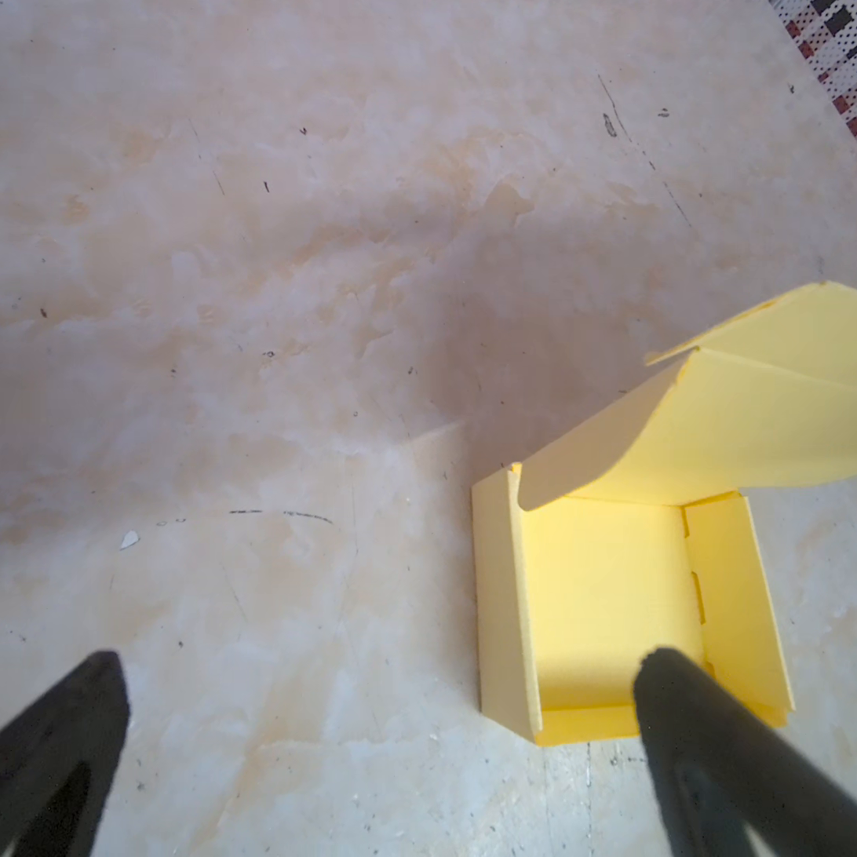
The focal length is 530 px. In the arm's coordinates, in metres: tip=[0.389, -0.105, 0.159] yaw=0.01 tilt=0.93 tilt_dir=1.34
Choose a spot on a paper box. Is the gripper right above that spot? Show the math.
Paper box: pixel (825, 388)
Where the gripper would land: (268, 658)
Error right in the picture ≈ 0.165 m
Error up in the picture ≈ 0.080 m
Picture right, in the arm's axes = (cos(yaw), sin(yaw)) = (cos(0.01), sin(0.01)) = (1.000, 0.010)
Picture up, in the arm's axes = (-sin(yaw), cos(yaw)) = (-0.010, 1.000)
Move = error right × picture right + error up × picture up = 0.165 × (1.000, 0.010) + 0.080 × (-0.010, 1.000) = (0.164, 0.082) m
New position = tip + move = (0.389, -0.105) + (0.164, 0.082) = (0.553, -0.023) m
Length of the move = √(0.164² + 0.082²) = 0.183 m
Lined up (within 0.02 m)? 0.183 ≥ 0.02, so no
